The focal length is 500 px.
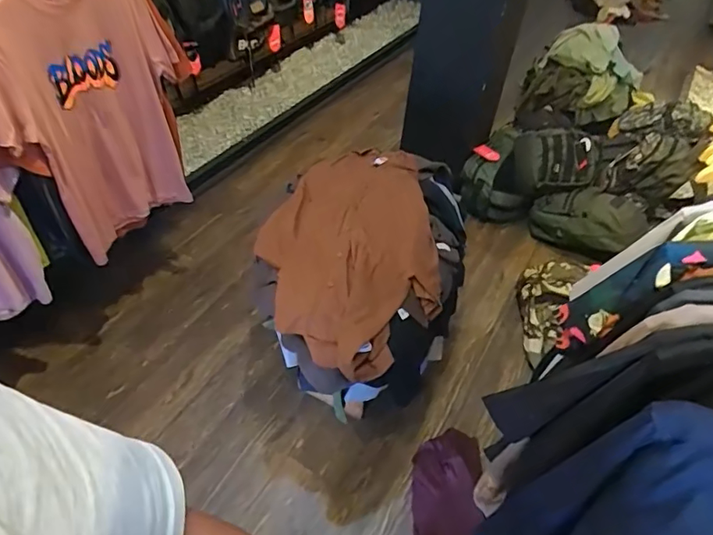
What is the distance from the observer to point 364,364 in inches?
45.64

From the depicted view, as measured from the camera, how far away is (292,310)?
47.90 inches

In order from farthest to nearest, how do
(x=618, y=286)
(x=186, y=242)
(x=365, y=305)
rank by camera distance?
(x=186, y=242) > (x=365, y=305) > (x=618, y=286)

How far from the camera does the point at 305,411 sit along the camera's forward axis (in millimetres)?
1583

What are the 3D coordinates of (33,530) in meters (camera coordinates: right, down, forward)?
(-0.161, 0.132, 0.252)

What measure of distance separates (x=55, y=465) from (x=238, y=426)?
133.9cm

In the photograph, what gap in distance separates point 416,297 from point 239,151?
4.700 ft

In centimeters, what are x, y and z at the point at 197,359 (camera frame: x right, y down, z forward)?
(-54.3, 31.4, 172.4)

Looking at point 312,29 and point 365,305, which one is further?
point 312,29

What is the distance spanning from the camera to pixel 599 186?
6.659 feet

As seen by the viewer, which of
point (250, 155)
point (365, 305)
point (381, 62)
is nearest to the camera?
point (365, 305)

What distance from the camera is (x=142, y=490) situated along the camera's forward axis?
35.0 cm

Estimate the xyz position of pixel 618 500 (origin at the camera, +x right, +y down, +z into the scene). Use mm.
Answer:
(286, 254, 550)

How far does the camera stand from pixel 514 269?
2129mm

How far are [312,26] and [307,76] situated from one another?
320 millimetres

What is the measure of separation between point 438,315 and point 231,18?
5.043ft

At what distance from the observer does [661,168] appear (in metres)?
1.92

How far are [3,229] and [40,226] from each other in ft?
1.20

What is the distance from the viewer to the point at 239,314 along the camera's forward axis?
1831 mm

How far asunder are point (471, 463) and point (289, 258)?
2.800 ft

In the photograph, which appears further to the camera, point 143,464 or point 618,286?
point 618,286

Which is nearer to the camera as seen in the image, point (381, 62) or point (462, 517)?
point (462, 517)

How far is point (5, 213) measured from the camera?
50.44 inches
